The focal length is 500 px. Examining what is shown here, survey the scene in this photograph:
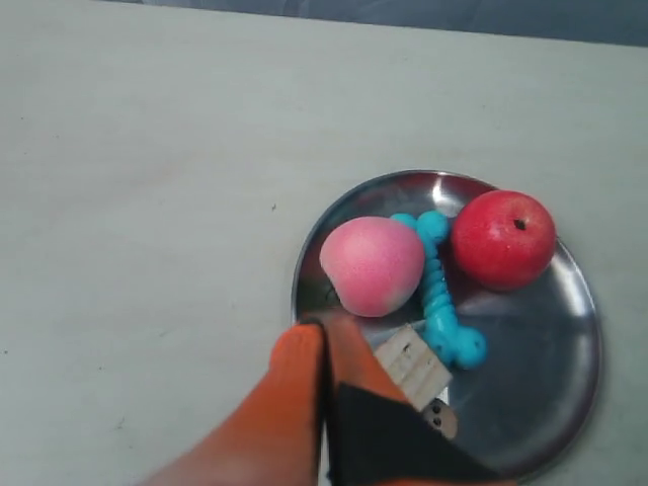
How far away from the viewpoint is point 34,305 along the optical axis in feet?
1.232

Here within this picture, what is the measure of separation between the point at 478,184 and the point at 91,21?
418mm

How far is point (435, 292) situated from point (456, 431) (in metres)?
0.105

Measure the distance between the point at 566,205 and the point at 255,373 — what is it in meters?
0.343

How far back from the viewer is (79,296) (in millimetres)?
383

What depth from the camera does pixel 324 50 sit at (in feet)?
1.784

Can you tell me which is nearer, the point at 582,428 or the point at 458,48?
the point at 582,428

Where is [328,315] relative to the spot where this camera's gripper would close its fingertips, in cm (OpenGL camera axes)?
(0.3, -4.5, -28.2)

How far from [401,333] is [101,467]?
0.724 feet

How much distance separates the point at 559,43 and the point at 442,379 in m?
0.466

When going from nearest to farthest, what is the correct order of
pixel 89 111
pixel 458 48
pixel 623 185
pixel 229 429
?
pixel 229 429
pixel 89 111
pixel 623 185
pixel 458 48

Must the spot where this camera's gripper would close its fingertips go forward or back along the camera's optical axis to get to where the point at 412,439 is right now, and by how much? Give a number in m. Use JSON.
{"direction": "back", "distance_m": 0.050}

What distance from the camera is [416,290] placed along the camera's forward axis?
1.383ft

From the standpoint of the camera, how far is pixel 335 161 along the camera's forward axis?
1.571ft

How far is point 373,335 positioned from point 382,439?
34.4cm

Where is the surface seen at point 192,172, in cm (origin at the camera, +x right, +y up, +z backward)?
(-11.6, 4.3, -44.9)

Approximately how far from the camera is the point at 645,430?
1.331 feet

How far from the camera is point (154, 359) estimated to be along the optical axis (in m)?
0.370

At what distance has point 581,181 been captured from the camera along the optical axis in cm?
51.6

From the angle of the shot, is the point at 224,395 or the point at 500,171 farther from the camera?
the point at 500,171

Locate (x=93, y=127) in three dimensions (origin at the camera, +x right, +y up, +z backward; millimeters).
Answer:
(-207, 84, -454)

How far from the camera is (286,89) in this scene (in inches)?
20.08

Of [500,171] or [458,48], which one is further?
[458,48]

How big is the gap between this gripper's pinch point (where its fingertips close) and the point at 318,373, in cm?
2.9

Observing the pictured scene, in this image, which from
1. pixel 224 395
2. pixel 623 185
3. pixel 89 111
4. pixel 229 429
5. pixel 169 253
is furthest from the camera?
pixel 623 185

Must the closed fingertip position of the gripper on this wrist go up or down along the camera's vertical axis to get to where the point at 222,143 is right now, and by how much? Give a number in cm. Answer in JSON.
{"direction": "up", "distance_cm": 10.4}

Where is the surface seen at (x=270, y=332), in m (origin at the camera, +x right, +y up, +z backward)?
(-0.041, -0.088, -0.393)
